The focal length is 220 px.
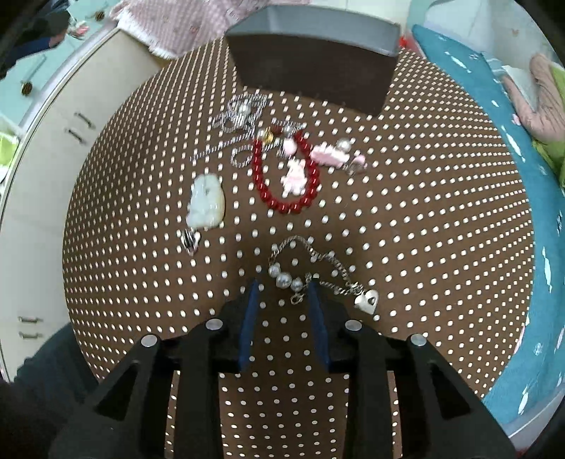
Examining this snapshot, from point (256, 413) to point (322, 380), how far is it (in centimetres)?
5.4

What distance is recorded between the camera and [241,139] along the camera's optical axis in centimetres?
16.8

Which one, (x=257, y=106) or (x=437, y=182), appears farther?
(x=257, y=106)

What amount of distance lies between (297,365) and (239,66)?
9.78 inches

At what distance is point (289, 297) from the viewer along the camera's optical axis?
132mm

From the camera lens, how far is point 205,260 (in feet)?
0.477

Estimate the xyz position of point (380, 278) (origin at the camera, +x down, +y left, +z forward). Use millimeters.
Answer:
(31, -63, 129)

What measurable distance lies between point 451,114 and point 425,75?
0.238 ft

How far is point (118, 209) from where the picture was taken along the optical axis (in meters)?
0.166

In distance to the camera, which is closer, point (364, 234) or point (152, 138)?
point (364, 234)

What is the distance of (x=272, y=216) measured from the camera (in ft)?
0.484

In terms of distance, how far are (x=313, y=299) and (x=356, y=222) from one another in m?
0.064

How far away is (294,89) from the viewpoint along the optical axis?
0.170 m

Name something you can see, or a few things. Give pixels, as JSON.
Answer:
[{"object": "pearl chain bracelet", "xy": [303, 272]}]

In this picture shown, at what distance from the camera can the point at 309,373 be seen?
0.387 feet

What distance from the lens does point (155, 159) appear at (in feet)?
0.576

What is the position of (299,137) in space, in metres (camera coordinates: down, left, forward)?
(-0.071, -0.013, 0.156)

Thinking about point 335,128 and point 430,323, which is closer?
point 430,323
